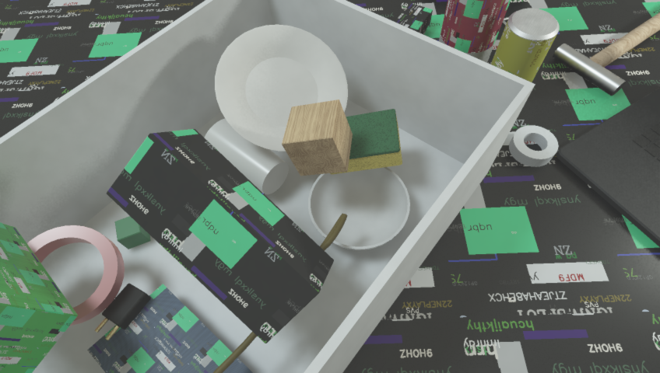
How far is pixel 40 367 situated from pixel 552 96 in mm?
784

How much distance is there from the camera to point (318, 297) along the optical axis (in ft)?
1.538

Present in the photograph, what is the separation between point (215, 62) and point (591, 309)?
581 mm

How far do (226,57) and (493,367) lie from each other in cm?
47.4

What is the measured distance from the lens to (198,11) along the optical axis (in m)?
0.501

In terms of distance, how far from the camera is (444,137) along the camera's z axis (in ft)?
1.783

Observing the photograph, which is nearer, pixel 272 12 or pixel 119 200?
pixel 119 200

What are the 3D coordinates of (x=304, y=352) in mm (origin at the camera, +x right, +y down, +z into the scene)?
(-28, 187, 438)

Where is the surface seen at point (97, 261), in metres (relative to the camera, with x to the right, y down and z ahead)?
(-0.303, 0.098, 0.508)

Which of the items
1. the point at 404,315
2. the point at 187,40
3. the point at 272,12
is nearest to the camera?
the point at 404,315

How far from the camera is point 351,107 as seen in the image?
0.621 meters

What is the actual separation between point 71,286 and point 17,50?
0.534m

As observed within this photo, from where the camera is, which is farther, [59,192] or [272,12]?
[272,12]

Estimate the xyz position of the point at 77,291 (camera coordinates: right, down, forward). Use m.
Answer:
(-0.317, 0.131, 0.489)

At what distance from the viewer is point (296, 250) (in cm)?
34.8

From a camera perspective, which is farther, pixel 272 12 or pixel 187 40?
pixel 272 12

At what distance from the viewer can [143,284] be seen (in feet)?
1.603

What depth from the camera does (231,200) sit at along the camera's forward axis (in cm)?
33.3

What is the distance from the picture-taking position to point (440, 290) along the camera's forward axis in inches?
18.43

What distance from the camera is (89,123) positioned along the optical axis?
1.526ft

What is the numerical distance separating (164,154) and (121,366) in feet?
0.768

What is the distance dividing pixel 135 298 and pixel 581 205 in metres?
0.559

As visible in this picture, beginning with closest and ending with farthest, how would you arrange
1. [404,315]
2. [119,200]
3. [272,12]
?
[119,200]
[404,315]
[272,12]
